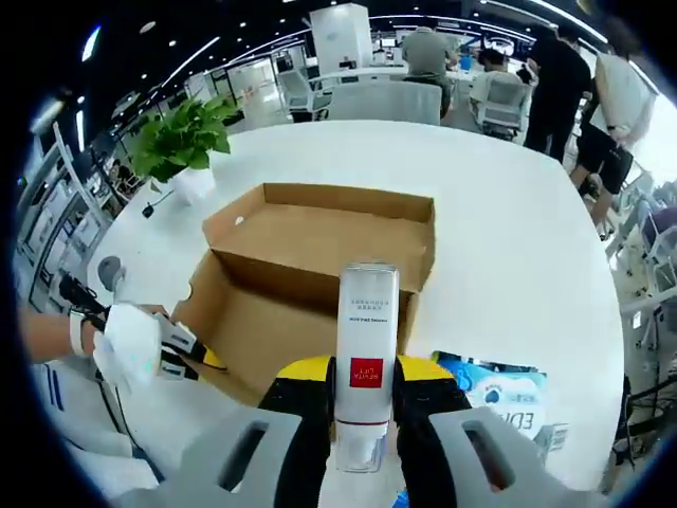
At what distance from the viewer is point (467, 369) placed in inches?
9.15

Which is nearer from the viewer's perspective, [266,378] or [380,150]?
[266,378]

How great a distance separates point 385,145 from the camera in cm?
60.0

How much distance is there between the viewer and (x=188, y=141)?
425mm

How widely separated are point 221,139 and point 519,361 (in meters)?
0.834

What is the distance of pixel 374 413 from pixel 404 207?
0.290m

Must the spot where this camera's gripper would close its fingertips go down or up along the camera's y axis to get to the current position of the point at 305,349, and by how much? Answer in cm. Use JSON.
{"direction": "down", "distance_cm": 6.8}

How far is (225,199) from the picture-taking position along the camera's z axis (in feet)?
1.783

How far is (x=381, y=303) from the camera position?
108mm

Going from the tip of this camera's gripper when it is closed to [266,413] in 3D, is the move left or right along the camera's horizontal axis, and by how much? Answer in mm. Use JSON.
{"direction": "left", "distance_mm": 40}

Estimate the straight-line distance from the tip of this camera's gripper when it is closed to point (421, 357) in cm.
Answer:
16.6

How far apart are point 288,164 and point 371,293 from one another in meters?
0.607

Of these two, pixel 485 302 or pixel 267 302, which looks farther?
pixel 267 302

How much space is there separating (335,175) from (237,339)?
1.391 feet

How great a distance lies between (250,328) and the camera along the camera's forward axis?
304 mm

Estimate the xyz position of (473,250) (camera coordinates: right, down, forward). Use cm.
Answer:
(20.8, -1.2, 34.1)

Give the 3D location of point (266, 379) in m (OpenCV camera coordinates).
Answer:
(-0.115, 0.164, 0.253)

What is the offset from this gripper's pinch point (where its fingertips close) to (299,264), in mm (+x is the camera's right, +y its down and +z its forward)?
(-73, -47, 139)

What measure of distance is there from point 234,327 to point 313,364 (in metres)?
0.274

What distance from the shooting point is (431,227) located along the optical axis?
0.291 m

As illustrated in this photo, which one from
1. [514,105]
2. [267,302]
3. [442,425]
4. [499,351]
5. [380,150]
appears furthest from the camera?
[514,105]

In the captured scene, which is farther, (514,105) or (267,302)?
(514,105)

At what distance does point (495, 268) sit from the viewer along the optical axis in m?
0.313

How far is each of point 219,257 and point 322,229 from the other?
0.167 metres

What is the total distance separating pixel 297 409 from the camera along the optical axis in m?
0.064

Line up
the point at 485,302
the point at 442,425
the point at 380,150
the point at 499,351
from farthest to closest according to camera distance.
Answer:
the point at 380,150, the point at 485,302, the point at 499,351, the point at 442,425

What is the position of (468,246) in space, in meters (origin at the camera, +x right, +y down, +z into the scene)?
(0.201, -0.020, 0.347)
